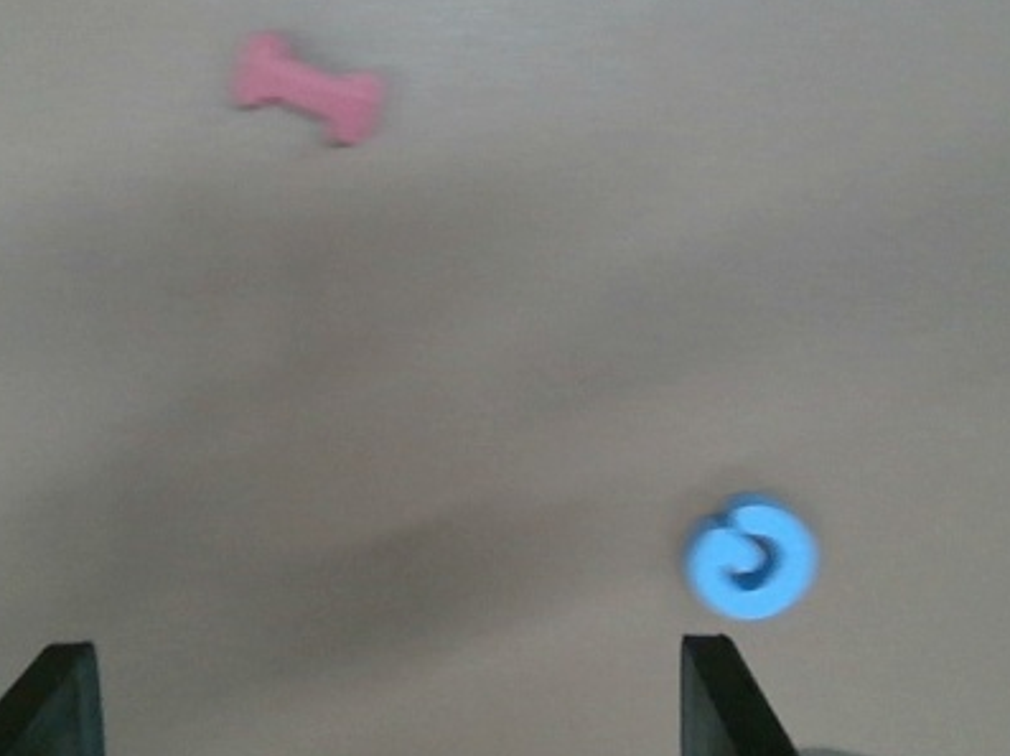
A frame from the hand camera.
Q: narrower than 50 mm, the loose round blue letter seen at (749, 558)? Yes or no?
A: Yes.
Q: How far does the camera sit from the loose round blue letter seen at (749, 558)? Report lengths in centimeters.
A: Approximately 25.9 cm.
